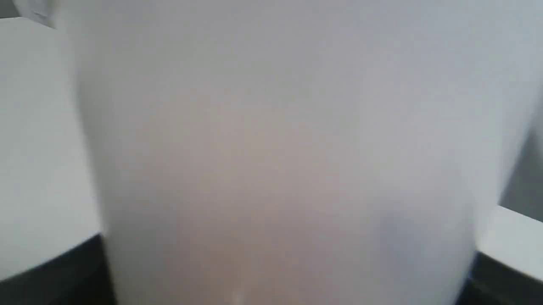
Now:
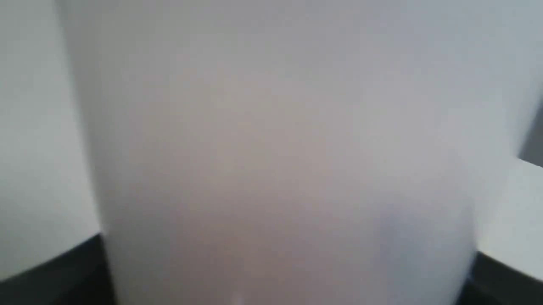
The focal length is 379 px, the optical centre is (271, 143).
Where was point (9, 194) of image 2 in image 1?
[15, 260]
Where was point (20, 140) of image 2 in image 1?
[20, 203]
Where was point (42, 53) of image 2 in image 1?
[36, 108]
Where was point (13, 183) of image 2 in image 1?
[17, 248]
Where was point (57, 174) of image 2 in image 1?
[56, 237]
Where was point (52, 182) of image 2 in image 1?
[53, 245]
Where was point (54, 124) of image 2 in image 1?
[51, 184]
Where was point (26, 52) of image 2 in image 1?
[21, 108]
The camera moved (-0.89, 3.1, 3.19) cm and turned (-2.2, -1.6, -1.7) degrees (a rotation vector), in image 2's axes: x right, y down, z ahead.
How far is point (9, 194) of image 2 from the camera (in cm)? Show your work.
Same point in image 1: (15, 260)
Lens distortion: small
With the camera's turn undone = (15, 260) rotated by (2.2, 1.6, 1.7) degrees = (30, 235)
Parallax in y = 235 − 194 = 41 px
Pixels from centre = 235 − 143 = 92 px
Depth = (focal length × move down − pixels from centre × move ahead) / parallax = (379 × 3.1 − 92 × 3.19) / 41 = (1174.9 − 293.48) / 41 = 881.42 / 41 = 21.5 cm
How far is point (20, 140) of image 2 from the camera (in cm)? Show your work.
Same point in image 1: (20, 203)
Lens distortion: small
With the camera's turn undone = (20, 203) rotated by (2.2, 1.6, 1.7) degrees = (35, 180)
Parallax in y = 180 − 140 = 40 px
Pixels from centre = 180 − 143 = 37 px
Depth = (focal length × move down − pixels from centre × move ahead) / parallax = (379 × 3.1 − 37 × 3.19) / 40 = (1174.9 − 118.03) / 40 = 1056.87 / 40 = 26.4 cm
